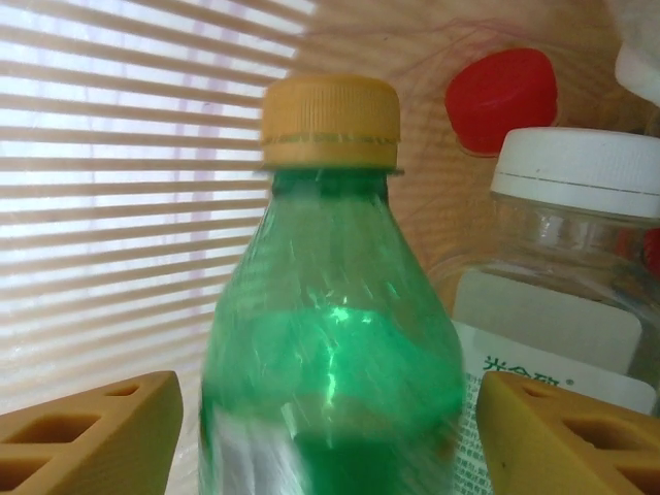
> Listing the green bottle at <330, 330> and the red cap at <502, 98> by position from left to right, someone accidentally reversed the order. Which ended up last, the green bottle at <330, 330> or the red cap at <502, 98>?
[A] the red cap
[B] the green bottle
[B] the green bottle
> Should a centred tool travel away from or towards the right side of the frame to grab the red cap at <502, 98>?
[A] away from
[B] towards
[B] towards
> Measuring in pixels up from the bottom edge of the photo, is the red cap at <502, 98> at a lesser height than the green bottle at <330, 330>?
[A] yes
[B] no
[B] no
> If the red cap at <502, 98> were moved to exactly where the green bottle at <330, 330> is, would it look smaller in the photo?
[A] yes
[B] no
[B] no
